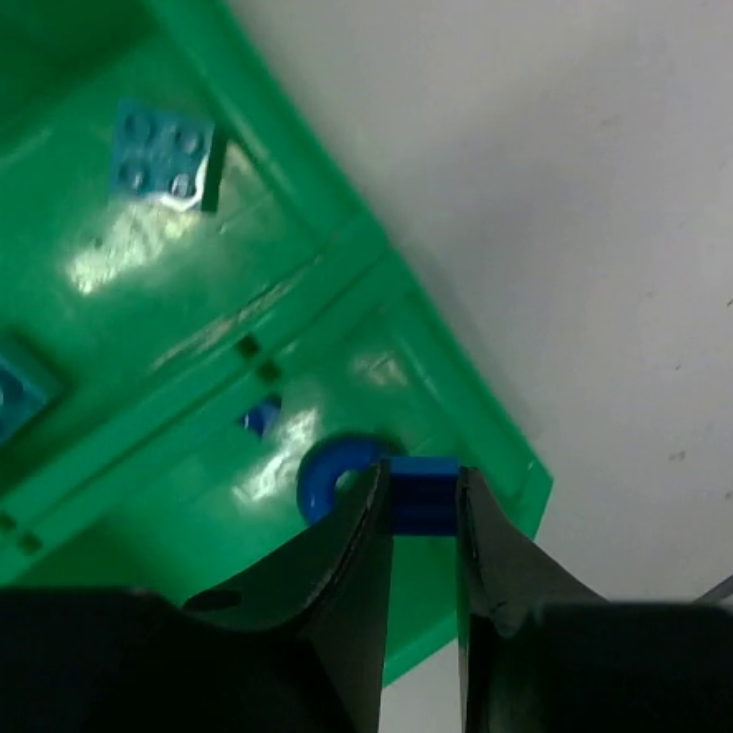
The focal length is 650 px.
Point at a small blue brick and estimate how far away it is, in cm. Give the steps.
Position in the image: (161, 148)
Opposite edges: (113, 142), (206, 169)
Apparent size = √((206 − 113)² + (169 − 142)²) = 97 px
Actual size ≈ 3.1 cm
Depth = focal length × actual size ÷ apparent size = 650 × 3.1 ÷ 97 = 20.8 cm
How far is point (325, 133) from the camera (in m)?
0.250
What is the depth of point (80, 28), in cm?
20.0
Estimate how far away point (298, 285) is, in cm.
19.5
